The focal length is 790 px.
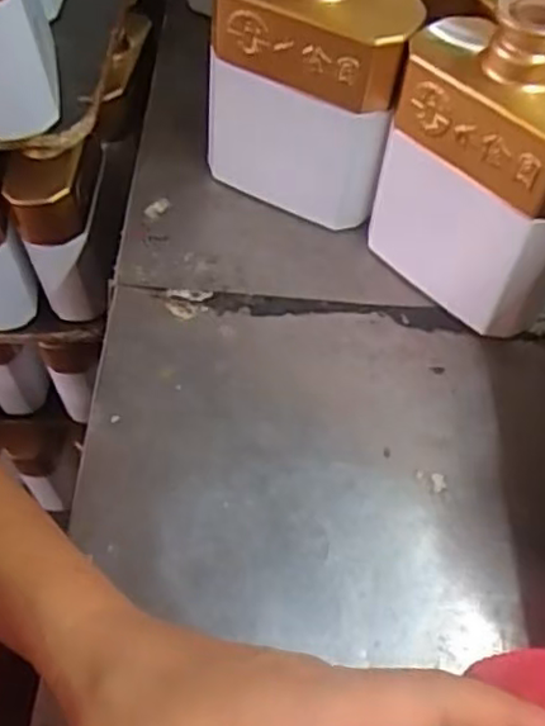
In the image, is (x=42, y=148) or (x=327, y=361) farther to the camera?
(x=42, y=148)

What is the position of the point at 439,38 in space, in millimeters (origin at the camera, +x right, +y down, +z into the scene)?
(83, -163, 408)

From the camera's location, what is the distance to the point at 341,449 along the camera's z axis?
411mm

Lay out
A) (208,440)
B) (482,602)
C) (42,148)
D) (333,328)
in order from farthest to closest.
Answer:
1. (42,148)
2. (333,328)
3. (208,440)
4. (482,602)

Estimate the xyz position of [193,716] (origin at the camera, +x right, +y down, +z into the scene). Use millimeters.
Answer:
(-22, 99, 218)

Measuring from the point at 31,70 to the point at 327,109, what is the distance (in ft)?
0.631

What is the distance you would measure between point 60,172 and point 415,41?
0.914 ft

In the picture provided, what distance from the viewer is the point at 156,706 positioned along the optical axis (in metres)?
0.221

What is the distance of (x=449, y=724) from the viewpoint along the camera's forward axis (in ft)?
0.727

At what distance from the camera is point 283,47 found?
0.426 m

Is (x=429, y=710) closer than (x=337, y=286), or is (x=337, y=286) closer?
(x=429, y=710)

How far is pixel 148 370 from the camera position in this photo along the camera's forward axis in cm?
43.1

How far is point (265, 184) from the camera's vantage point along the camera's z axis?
51.6 cm

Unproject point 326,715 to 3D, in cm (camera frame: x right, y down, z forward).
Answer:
(1.5, 9.9, 22.0)

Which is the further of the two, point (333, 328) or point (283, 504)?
point (333, 328)

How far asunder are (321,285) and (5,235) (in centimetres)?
26.2

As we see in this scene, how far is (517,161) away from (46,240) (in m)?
0.346

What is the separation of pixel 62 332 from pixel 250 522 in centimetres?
32.7

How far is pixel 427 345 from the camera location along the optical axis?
462 millimetres

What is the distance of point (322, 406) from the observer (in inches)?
16.82

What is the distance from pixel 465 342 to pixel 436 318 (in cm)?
2.2

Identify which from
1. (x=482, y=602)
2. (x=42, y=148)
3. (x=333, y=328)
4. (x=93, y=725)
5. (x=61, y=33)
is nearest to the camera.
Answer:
(x=93, y=725)

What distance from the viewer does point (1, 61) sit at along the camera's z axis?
1.575 feet
